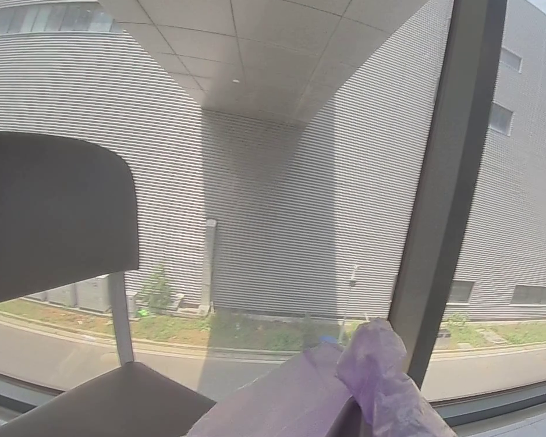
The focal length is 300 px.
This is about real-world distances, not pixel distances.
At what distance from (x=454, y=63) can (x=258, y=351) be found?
97.3 centimetres

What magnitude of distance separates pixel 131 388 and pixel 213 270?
37.5 centimetres

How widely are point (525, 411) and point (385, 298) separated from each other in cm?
92.0

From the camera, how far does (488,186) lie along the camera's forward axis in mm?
768

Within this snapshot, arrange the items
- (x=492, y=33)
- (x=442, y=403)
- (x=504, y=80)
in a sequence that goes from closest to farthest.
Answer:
(x=492, y=33)
(x=504, y=80)
(x=442, y=403)

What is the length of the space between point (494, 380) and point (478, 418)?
0.176m

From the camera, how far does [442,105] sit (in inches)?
27.35

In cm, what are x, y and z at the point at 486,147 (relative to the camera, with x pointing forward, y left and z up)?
(74.8, -63.0, 23.2)

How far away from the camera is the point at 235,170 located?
29.74 inches

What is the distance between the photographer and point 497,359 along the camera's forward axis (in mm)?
878

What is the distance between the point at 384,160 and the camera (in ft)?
2.493

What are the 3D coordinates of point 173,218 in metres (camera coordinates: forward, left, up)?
(0.770, 0.249, 0.001)

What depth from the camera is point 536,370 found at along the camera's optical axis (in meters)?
0.899

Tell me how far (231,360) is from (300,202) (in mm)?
487

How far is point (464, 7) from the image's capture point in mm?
630

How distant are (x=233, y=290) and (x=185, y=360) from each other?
26.1 cm

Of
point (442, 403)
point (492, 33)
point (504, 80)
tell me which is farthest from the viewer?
point (442, 403)

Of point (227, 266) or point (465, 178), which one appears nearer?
point (465, 178)

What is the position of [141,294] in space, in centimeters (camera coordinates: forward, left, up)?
(79.6, 35.6, -19.1)

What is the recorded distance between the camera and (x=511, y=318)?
0.849 metres

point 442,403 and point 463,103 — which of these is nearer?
point 463,103

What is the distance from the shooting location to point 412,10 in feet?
2.186

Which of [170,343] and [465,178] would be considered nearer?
[465,178]
